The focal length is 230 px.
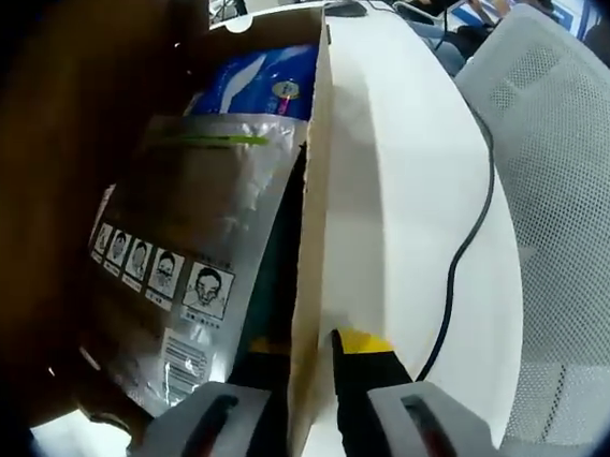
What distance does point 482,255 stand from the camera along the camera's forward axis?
0.117 m

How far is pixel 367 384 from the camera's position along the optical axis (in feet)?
0.206

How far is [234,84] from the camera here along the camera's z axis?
0.129 m

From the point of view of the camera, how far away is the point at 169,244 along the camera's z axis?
8.5 cm

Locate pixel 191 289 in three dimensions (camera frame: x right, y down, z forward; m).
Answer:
(-0.044, 0.023, 0.079)

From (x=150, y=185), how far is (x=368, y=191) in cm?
13.5

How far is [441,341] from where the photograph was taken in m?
0.105

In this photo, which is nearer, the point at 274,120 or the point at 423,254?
the point at 274,120

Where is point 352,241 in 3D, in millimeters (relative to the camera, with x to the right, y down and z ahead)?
(29, 8, 137)

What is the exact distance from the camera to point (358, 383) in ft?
0.211

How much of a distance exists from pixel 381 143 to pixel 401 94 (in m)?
0.076

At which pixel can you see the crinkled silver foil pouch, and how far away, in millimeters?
[188, 249], 83 millimeters

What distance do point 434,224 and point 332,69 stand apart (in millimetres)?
204

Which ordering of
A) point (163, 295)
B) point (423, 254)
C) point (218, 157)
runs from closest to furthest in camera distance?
point (163, 295) → point (218, 157) → point (423, 254)

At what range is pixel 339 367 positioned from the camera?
74mm

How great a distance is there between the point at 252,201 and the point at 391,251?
0.288 ft

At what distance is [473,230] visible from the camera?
125 mm

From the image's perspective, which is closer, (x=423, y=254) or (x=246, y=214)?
(x=246, y=214)
